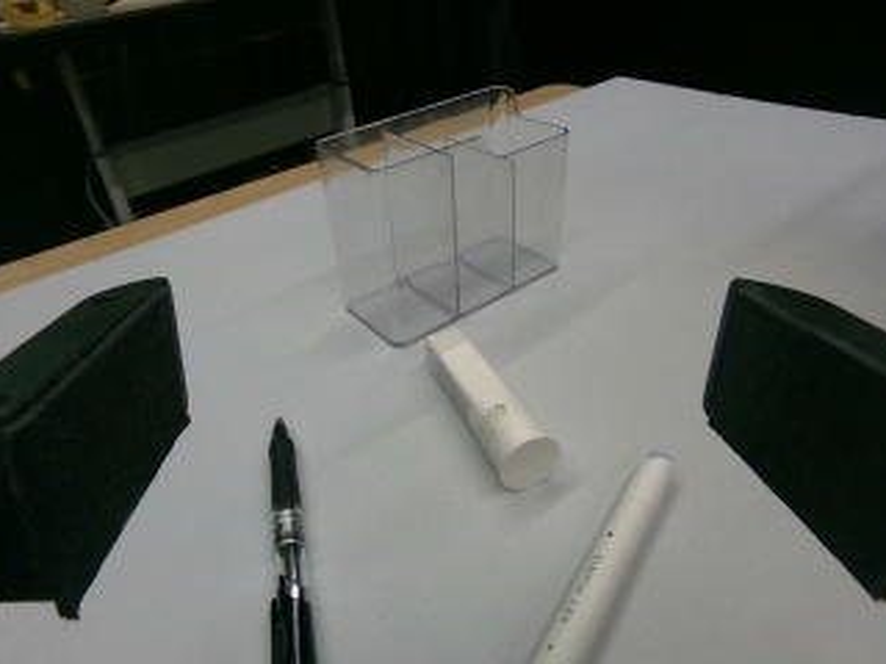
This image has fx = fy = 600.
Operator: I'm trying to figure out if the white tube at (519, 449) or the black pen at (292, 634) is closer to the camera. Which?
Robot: black pen
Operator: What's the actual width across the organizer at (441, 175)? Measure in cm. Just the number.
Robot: 13.5
